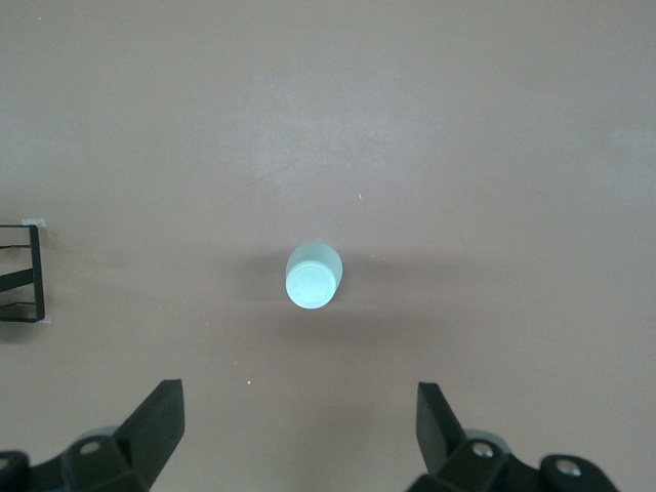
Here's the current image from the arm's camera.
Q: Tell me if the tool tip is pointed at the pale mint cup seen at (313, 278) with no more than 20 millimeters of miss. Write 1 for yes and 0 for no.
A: 1
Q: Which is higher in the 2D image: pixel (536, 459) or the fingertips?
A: The fingertips
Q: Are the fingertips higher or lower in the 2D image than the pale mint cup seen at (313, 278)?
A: Lower
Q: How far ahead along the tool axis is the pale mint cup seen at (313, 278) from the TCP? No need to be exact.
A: Around 281 millimeters
